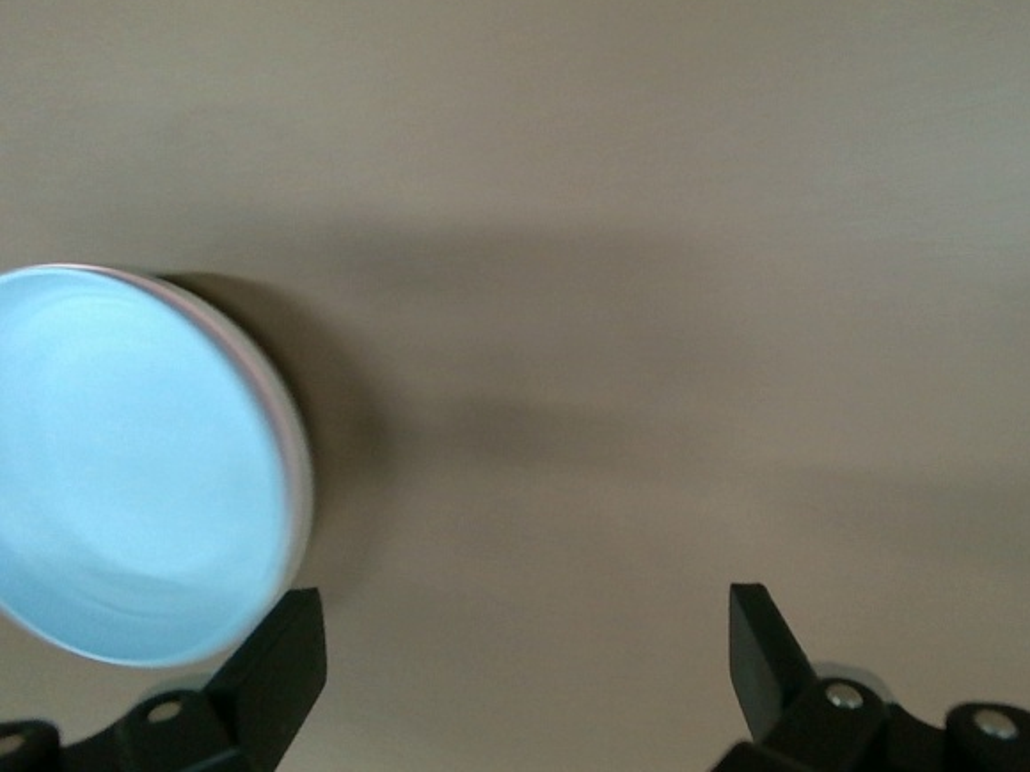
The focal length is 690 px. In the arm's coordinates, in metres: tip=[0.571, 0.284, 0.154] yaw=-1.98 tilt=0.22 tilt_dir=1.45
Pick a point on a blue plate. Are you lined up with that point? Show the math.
Blue plate: pixel (134, 462)
Spot straight below the gripper: (618, 417)
Gap right in the image ~ -0.243 m
Gap up in the image ~ -0.026 m
Image right, in the arm's axes = (cos(yaw), sin(yaw)) = (cos(-1.98), sin(-1.98)) = (-0.398, -0.917)
Image up, in the arm's axes = (-sin(yaw), cos(yaw)) = (0.917, -0.398)
Move = gap right * image right + gap up * image up = -0.243 * (-0.398, -0.917) + (-0.026) * (0.917, -0.398) = (0.073, 0.233) m
New position = tip + move = (0.571, 0.284) + (0.073, 0.233) = (0.644, 0.517) m
Distance to move = sqrt(0.073**2 + 0.233**2) = 0.244 m
Lined up (within 0.02 m)? 0.244 >= 0.02, so no
